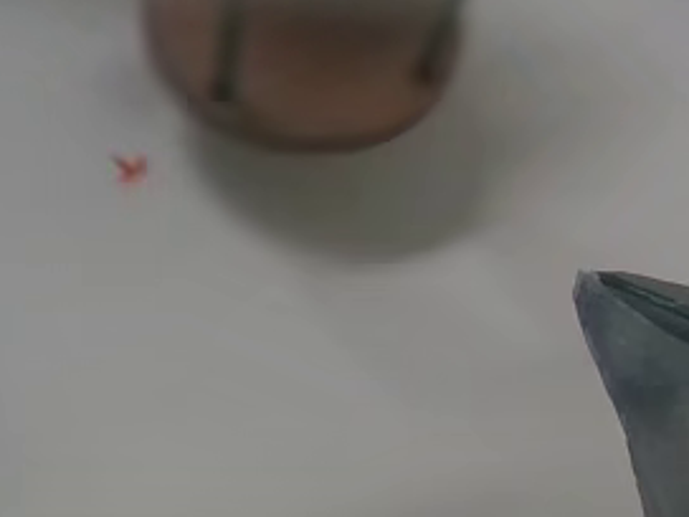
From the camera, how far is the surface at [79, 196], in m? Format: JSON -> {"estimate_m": 0.314}
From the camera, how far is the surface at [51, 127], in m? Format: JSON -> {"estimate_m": 0.324}
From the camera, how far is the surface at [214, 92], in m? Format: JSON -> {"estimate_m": 0.297}
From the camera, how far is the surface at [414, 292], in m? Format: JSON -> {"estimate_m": 0.326}
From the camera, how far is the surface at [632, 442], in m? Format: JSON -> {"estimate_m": 0.098}
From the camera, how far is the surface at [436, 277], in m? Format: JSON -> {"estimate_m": 0.331}
